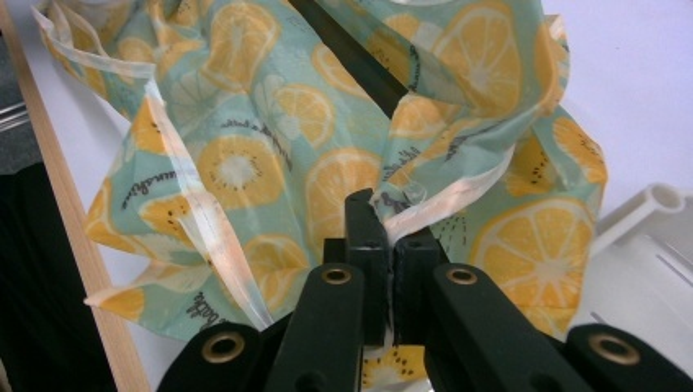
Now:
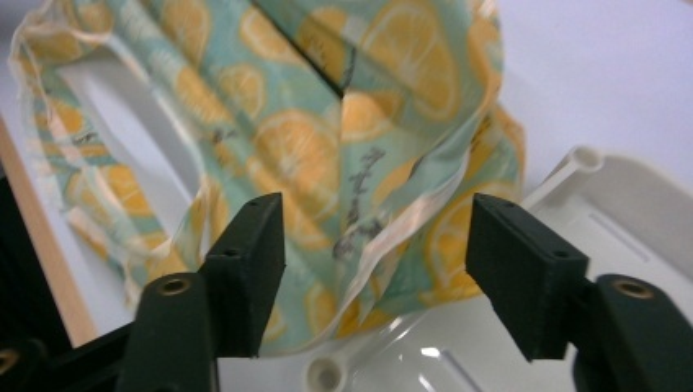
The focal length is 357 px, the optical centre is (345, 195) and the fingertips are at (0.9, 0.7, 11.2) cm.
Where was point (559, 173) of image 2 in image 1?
[636, 212]
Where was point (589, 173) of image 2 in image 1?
[667, 214]
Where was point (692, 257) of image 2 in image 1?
out of view
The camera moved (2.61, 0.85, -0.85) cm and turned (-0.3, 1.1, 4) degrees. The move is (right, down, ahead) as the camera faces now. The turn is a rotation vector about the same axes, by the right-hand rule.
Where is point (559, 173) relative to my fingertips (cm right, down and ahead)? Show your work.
Match in image 1: (636, 212)
Lens distortion: small
Without the rotation = (636, 212) rotated by (0.3, -1.1, -4) degrees = (625, 190)
Parallax in x = 625 - 559 = 66 px
Pixels from centre = 625 - 345 = 280 px
Depth = (focal length * move right - pixels from centre * move ahead) / parallax = (357 * 2.61 - 280 * (-0.85)) / 66 = (931.77 - (-238)) / 66 = 1169.77 / 66 = 17.7 cm
Right of the camera = (x - centre x) * depth / focal length = (559 - 345) * 17.7 / 357 = 10.6 cm
Down from the camera = (y - centre y) * depth / focal length = (173 - 195) * 17.7 / 357 = -1.1 cm
From the fingertips = (right, down, depth) - fingertips = (10.6, -1.1, 17.7) - (0.9, 0.7, 11.2) = (9.7, -1.8, 6.5) cm
Between the fingers? no
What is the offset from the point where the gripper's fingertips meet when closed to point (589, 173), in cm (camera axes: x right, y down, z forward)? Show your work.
Match in image 1: (667, 214)
Lens distortion: small
Without the rotation = (667, 214) rotated by (0.3, -1.1, -4) degrees = (655, 190)
Parallax in x = 655 - 589 = 66 px
Pixels from centre = 655 - 345 = 310 px
Depth = (focal length * move right - pixels from centre * move ahead) / parallax = (357 * 2.61 - 310 * (-0.85)) / 66 = (931.77 - (-263.5)) / 66 = 1195.27 / 66 = 18.1 cm
Right of the camera = (x - centre x) * depth / focal length = (589 - 345) * 18.1 / 357 = 12.4 cm
Down from the camera = (y - centre y) * depth / focal length = (173 - 195) * 18.1 / 357 = -1.1 cm
From the fingertips = (right, down, depth) - fingertips = (12.4, -1.1, 18.1) - (0.9, 0.7, 11.2) = (11.5, -1.8, 6.9) cm
Between the fingers? no
